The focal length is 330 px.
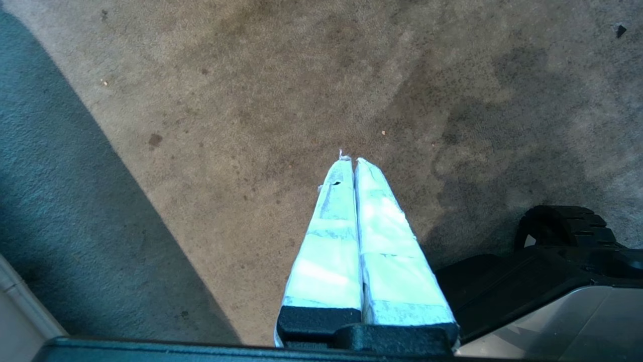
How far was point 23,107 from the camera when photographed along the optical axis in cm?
52.2

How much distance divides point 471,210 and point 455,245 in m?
0.067

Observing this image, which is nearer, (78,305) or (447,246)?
(447,246)

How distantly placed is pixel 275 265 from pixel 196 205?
0.173 meters

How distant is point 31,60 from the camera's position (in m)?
0.501

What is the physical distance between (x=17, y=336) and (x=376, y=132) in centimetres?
57.0

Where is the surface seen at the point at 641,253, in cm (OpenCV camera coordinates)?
(32.8, 6.7, 33.0)

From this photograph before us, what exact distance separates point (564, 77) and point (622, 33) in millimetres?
88

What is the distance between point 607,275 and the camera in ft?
1.019

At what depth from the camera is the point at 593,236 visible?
0.418m

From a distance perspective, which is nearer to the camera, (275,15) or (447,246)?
(275,15)

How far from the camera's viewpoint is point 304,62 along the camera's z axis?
1.592 ft

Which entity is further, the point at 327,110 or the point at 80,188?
the point at 80,188

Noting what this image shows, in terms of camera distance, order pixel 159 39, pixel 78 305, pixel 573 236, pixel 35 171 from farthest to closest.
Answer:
pixel 78 305
pixel 35 171
pixel 159 39
pixel 573 236

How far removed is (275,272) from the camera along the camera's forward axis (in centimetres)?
58.4

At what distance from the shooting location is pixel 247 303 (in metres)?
0.606

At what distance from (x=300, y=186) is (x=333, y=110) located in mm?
135

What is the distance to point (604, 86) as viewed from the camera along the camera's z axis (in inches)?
18.80

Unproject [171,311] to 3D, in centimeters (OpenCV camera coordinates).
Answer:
(-28.6, 23.7, 61.9)

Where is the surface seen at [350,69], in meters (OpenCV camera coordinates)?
(0.044, -0.178, 0.486)

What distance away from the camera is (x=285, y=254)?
0.574 m

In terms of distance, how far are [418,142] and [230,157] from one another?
30.3 cm

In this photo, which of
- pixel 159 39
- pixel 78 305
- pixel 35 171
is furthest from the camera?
pixel 78 305
